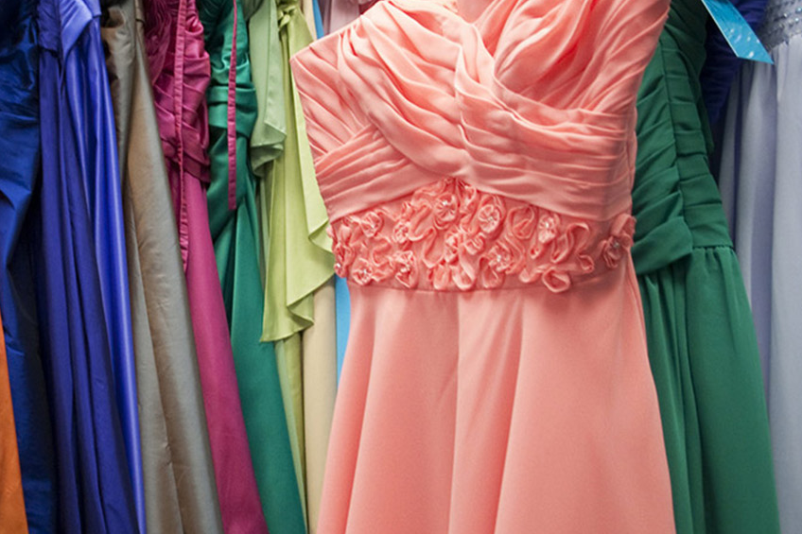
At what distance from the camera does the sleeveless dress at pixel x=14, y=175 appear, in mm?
The sleeveless dress at pixel x=14, y=175 sits about 1957mm away.

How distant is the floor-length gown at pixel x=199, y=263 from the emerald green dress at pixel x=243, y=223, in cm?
Approximately 12.0cm.

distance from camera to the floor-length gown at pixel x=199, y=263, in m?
That's 2.059m.

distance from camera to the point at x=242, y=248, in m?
It's 2.132m away.

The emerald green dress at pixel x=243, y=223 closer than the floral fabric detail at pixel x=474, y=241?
No

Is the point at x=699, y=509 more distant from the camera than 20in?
Yes

